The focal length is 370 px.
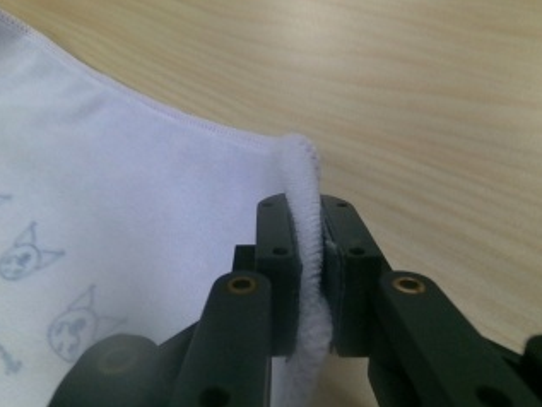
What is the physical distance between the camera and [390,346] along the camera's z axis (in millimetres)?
67

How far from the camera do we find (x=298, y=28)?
212 millimetres

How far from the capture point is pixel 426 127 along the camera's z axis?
161 millimetres

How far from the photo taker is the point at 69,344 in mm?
124

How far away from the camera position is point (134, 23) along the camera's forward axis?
24.7 centimetres

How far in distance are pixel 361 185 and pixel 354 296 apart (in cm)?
8.2

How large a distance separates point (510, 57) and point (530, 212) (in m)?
0.084

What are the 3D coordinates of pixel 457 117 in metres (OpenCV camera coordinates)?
(0.081, -0.037, 0.161)

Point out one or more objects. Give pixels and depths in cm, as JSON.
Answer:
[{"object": "thick hem", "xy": [301, 170], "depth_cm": 12.2}]

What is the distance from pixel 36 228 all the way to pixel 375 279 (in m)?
0.159

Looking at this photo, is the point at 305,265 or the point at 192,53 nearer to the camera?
the point at 305,265

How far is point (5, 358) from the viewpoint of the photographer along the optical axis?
0.127m

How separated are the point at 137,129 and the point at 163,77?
43mm

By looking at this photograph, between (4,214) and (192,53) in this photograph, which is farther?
(192,53)

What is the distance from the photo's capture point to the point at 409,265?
0.131m

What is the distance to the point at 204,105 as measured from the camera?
7.59 inches

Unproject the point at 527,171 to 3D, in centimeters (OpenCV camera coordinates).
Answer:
(9.8, -1.2, 14.2)

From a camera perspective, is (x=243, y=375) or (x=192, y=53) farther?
(x=192, y=53)
